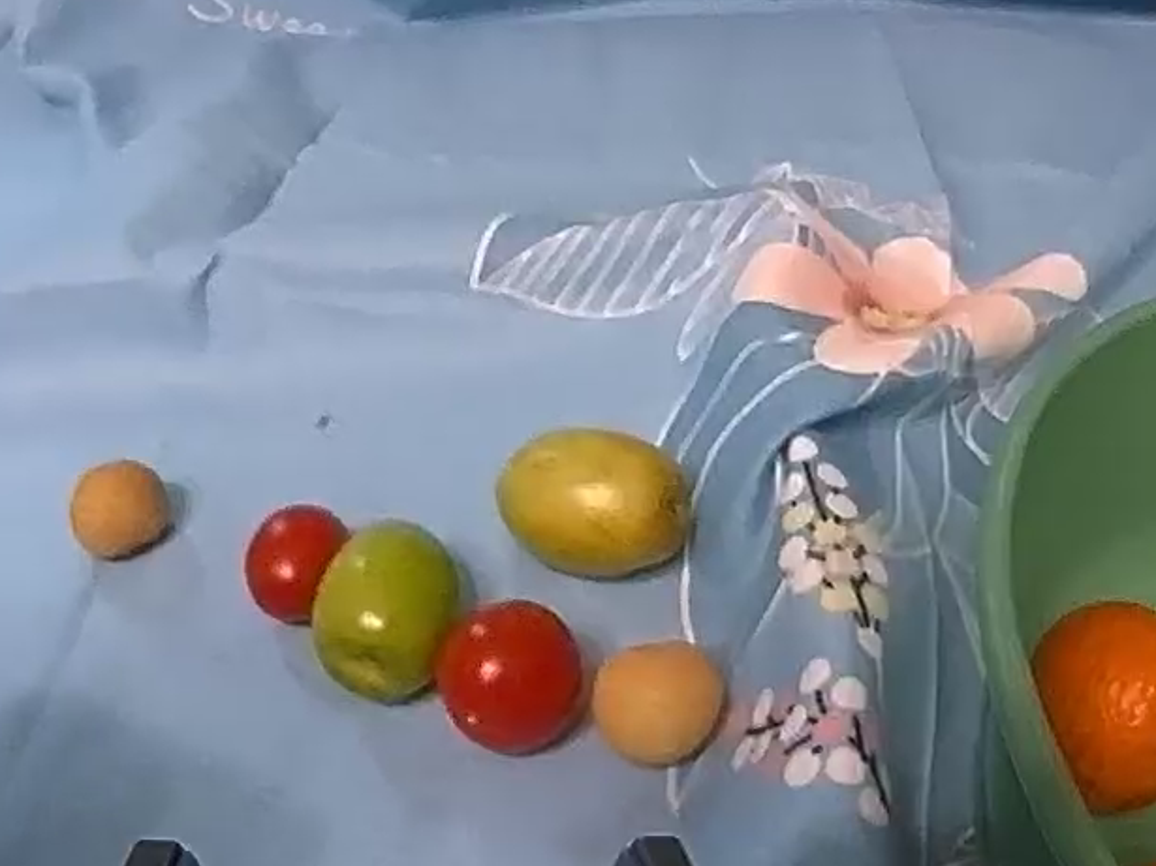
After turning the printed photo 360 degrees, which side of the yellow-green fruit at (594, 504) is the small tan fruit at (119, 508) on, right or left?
left

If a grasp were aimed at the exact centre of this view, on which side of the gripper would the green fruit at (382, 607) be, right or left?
left

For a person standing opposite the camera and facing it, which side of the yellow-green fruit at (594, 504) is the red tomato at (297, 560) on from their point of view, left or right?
right

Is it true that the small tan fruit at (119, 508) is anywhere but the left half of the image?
no

